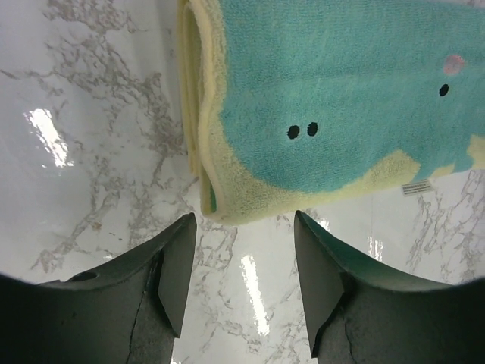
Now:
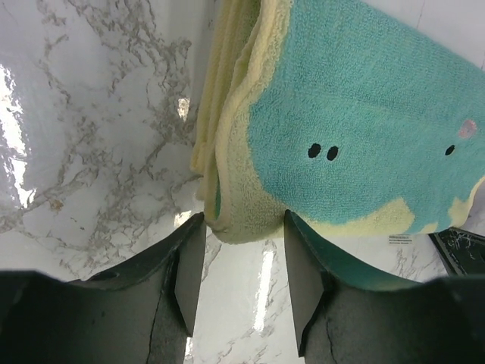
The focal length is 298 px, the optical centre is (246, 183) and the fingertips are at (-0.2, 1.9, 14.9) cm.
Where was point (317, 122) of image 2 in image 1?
[287, 108]
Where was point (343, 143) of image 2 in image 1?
[320, 118]
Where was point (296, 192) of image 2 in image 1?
[285, 173]
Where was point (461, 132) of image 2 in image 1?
[447, 69]
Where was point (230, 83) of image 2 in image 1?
[200, 97]
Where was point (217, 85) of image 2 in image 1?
[190, 102]
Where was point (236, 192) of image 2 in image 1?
[227, 186]
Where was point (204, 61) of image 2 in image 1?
[176, 84]
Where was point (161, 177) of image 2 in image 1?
[169, 185]
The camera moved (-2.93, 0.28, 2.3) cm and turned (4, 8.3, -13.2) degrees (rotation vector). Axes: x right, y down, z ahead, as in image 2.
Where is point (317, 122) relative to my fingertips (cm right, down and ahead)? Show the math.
Match in image 1: (287, 108)
Lens distortion: small
With the camera's turn undone = (287, 108) rotated by (-4, -8.3, 13.2) degrees = (257, 137)
Shift in x = 257 − 317 = -60 px
Pixels from centre = 257 − 246 = 11 px
Depth = (focal length × move right − pixels from centre × move ahead) / shift = (298 × (-2.93) − 11 × 2.3) / (-60) = (-873.14 − 25.3) / (-60) = -898.44 / (-60) = 15.0 cm
Right of the camera = (x − centre x) × depth / focal length = (317 − 246) × 15.0 / 298 = 3.6 cm
Down from the camera = (y − centre y) × depth / focal length = (122 − 183) × 15.0 / 298 = -3.1 cm
Offset = (right, down, depth) − fingertips = (3.6, -3.1, 15.0) − (-0.2, 1.9, 14.9) = (3.8, -5.0, 0.1) cm
Between the fingers? no
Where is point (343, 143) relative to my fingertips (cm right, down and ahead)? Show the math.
Match in image 1: (320, 118)
Lens distortion: small
With the camera's turn undone = (320, 118) rotated by (-4, -8.3, 13.2) degrees = (285, 154)
Shift in x = 285 − 343 = -58 px
Pixels from centre = 285 − 246 = 39 px
Depth = (focal length × move right − pixels from centre × move ahead) / shift = (298 × (-2.93) − 39 × 2.3) / (-58) = (-873.14 − 89.7) / (-58) = -962.84 / (-58) = 16.6 cm
Right of the camera = (x − centre x) × depth / focal length = (343 − 246) × 16.6 / 298 = 5.4 cm
Down from the camera = (y − centre y) × depth / focal length = (143 − 183) × 16.6 / 298 = -2.2 cm
Offset = (right, down, depth) − fingertips = (5.4, -2.2, 16.6) − (-0.2, 1.9, 14.9) = (5.6, -4.1, 1.7) cm
Between the fingers? no
